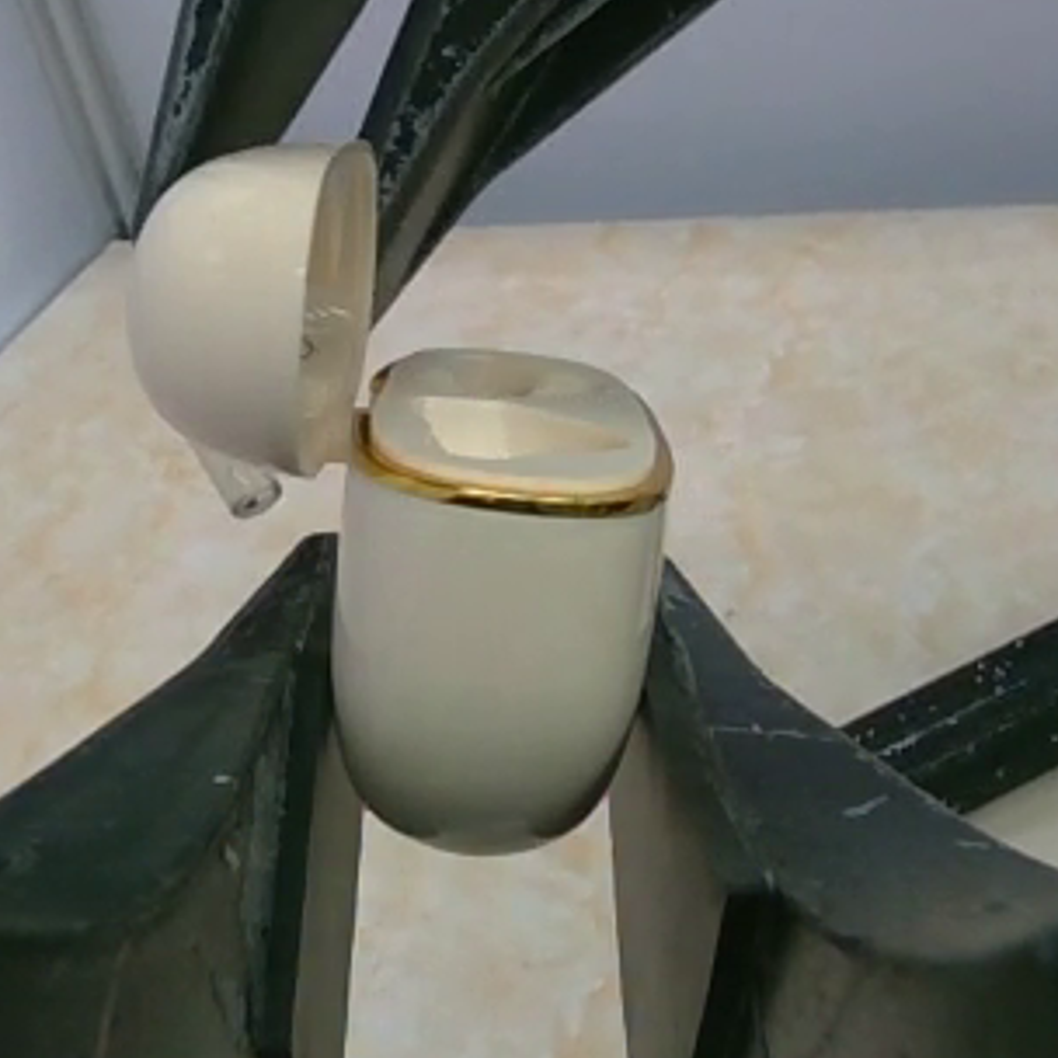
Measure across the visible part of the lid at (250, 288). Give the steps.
Actual size ≈ 2.2 cm
Opposite edges: (242, 461), (258, 152)
Size in pixels = √((258 − 242)² + (461 − 152)²) = 309 px
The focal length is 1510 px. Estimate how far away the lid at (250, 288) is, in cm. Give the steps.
Depth = focal length × actual size ÷ size in pixels = 1510 × 2.2 ÷ 309 = 10.8 cm
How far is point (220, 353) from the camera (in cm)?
9.5
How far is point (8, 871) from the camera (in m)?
0.072
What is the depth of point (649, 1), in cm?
17.5
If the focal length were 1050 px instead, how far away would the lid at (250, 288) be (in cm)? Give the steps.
Depth = focal length × actual size ÷ size in pixels = 1050 × 2.2 ÷ 309 = 7.5 cm
